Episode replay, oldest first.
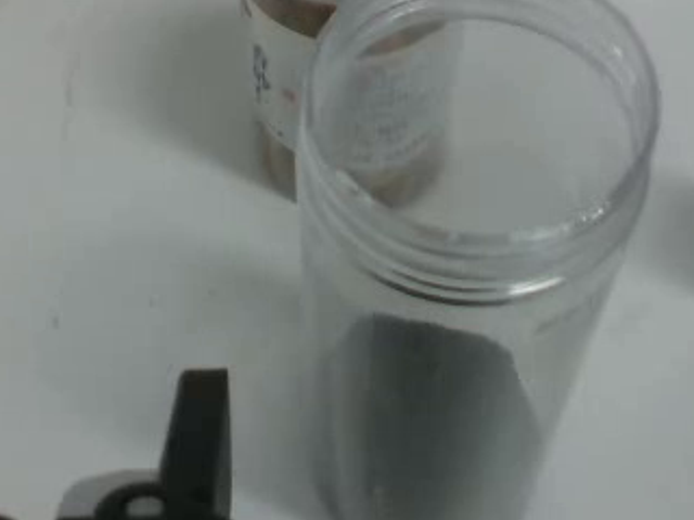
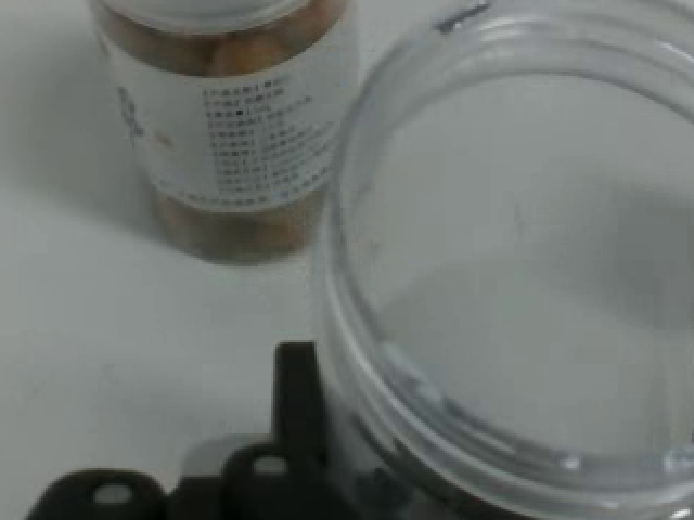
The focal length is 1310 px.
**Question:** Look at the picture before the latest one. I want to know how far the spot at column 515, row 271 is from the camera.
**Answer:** 0.222 meters

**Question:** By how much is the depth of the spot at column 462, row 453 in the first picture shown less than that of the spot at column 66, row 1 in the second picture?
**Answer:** 0.120 meters

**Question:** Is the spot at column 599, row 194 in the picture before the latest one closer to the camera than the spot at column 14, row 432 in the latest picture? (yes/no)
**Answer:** yes

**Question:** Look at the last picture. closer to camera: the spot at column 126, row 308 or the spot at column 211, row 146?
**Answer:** the spot at column 211, row 146

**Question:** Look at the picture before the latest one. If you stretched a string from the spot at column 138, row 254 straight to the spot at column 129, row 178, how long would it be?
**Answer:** 0.029 meters

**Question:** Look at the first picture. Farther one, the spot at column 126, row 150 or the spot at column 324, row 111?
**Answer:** the spot at column 126, row 150

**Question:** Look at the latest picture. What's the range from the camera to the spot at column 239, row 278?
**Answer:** 0.367 meters

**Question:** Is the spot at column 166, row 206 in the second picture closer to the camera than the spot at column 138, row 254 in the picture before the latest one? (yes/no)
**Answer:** yes

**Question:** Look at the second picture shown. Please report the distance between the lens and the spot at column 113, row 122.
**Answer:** 0.393 meters

